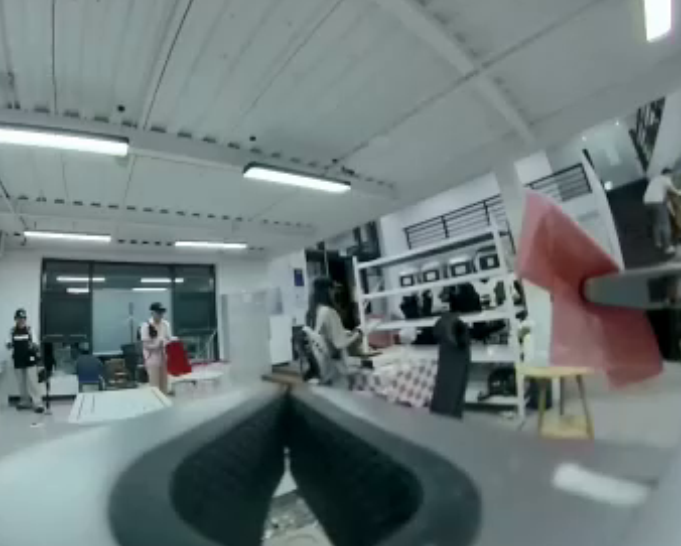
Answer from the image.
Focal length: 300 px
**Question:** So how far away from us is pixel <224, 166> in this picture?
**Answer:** 2.473m

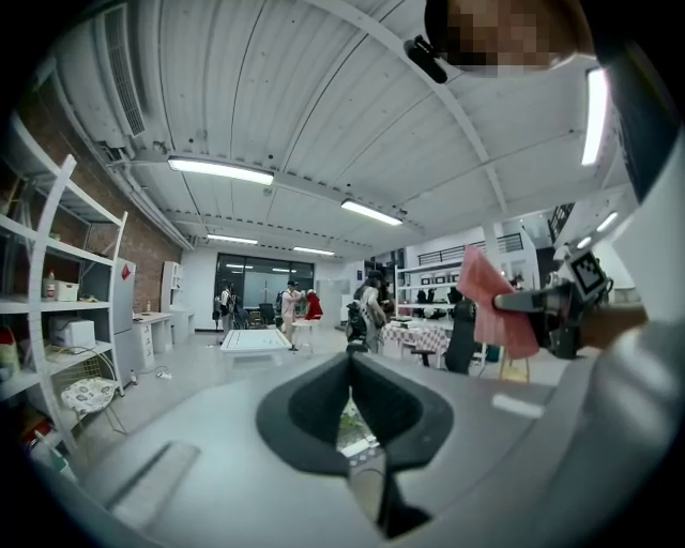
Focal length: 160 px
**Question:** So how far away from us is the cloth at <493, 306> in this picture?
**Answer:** 0.208m

